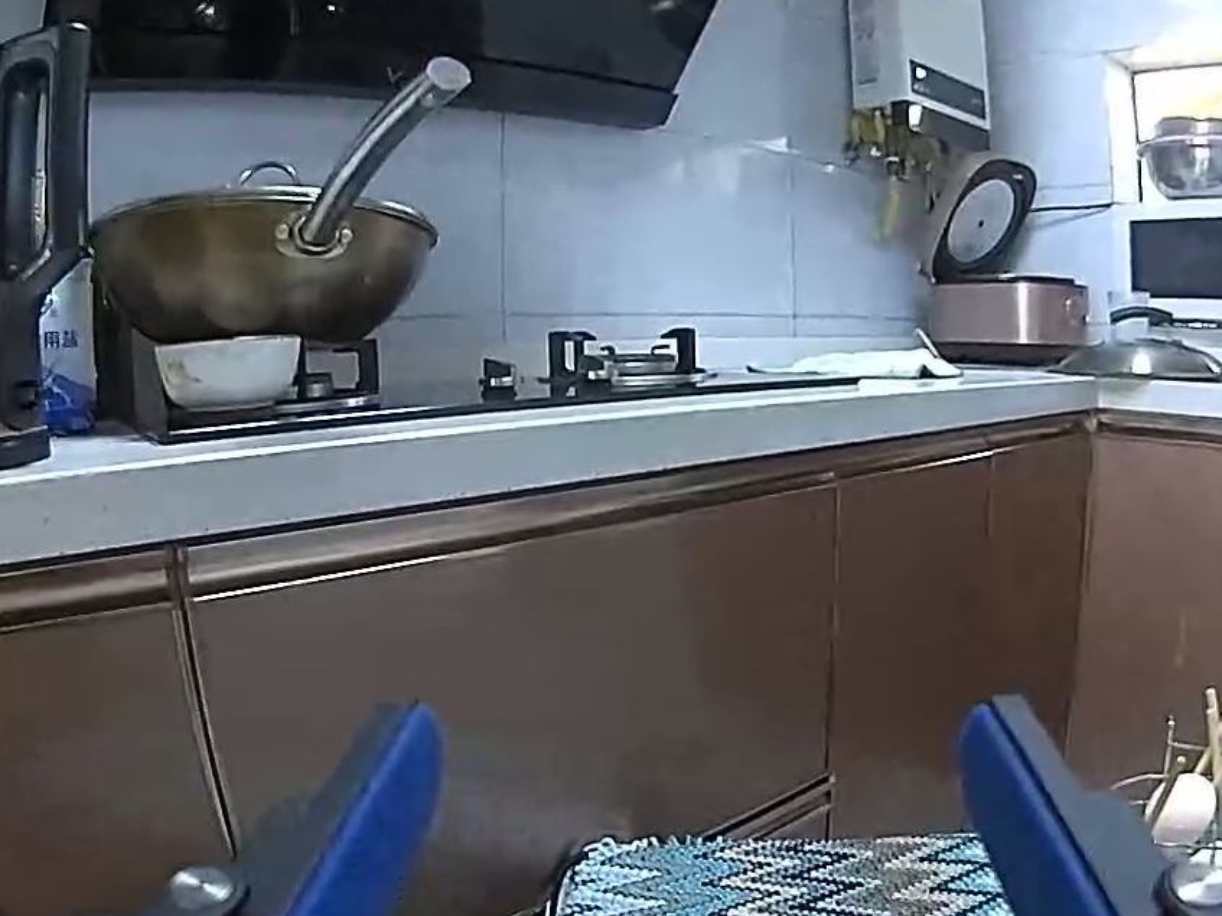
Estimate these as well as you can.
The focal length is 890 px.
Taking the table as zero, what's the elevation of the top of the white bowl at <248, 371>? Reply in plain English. It reaches 401 mm.
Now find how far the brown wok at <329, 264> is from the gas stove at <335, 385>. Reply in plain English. Somewhere around 197 mm.
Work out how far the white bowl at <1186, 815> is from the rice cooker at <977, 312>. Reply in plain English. Looks like 1320 mm.
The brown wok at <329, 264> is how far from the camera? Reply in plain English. The depth is 630 mm.
